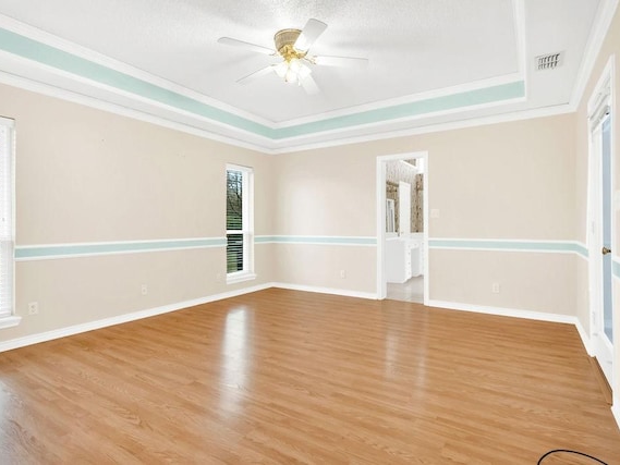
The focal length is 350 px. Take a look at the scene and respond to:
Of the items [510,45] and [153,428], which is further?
[510,45]

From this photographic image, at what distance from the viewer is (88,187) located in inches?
155

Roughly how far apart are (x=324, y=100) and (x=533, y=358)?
3.89 m

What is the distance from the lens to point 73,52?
3384 millimetres

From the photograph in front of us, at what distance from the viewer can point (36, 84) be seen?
3509 millimetres

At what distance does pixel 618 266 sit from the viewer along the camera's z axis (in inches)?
75.4

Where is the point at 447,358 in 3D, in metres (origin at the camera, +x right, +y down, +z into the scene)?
(1.20, 1.10, 2.95)

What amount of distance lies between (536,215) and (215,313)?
4263mm

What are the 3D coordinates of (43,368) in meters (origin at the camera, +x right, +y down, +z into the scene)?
(-2.16, 1.11, 2.90)

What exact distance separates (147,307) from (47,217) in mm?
1542

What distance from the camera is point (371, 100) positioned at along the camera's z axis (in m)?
4.77

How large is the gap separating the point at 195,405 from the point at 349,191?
4.06 metres

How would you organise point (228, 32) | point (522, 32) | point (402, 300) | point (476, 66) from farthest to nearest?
point (402, 300)
point (476, 66)
point (228, 32)
point (522, 32)

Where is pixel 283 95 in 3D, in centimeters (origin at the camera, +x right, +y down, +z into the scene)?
(-34, -183, 463)

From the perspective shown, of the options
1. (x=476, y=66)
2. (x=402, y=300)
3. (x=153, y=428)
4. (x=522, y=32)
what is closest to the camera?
(x=153, y=428)

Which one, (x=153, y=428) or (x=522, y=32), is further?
(x=522, y=32)

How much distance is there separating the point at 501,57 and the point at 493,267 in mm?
2476

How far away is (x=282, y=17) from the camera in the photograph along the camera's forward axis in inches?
113

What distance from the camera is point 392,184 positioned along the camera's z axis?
7.18 meters

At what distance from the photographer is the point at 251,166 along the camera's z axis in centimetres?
605

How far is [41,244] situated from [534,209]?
5.48 m

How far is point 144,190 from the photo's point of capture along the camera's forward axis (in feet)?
14.7

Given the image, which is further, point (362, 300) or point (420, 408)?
point (362, 300)
